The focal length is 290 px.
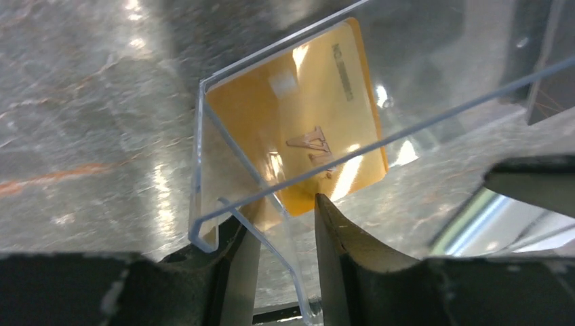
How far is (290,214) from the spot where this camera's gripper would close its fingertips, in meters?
0.02

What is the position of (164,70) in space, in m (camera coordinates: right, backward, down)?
(-0.044, -0.100, -0.032)

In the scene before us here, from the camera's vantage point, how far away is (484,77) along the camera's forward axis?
0.442ft

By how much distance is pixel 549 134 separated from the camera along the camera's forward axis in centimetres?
17.8

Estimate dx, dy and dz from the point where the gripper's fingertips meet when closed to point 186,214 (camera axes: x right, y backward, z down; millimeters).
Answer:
(-53, -3, 8)

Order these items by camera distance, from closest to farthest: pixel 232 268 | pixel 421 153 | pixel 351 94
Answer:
pixel 232 268
pixel 351 94
pixel 421 153

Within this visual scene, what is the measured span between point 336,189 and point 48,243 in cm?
14.6

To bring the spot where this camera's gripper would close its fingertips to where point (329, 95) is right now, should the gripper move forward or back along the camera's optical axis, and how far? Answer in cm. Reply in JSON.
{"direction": "back", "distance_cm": 3.0}

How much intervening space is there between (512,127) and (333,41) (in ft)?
0.42

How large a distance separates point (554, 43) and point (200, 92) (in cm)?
15.4

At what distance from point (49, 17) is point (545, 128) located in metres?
0.24

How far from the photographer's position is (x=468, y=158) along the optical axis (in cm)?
17.5

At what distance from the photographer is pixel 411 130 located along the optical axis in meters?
0.15

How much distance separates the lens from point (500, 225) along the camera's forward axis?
0.22 m

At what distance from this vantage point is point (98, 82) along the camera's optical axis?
97 mm

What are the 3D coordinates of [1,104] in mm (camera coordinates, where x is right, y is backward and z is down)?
(-95, -95, -20)

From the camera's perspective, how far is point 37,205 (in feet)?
0.41

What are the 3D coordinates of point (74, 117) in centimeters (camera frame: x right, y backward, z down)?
(-7.8, -10.4, -1.7)

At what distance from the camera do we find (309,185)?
0.496ft

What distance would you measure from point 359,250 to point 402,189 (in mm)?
113

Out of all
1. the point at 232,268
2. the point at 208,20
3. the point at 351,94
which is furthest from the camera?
the point at 351,94

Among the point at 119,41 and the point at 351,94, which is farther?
the point at 351,94

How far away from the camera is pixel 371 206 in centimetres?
18.6

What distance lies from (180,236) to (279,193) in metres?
0.06

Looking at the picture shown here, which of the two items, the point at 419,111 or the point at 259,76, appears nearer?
the point at 259,76

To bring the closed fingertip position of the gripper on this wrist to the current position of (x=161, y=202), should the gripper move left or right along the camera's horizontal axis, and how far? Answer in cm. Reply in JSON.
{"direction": "left", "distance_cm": 6.1}

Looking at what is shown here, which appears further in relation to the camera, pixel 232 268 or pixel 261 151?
pixel 261 151
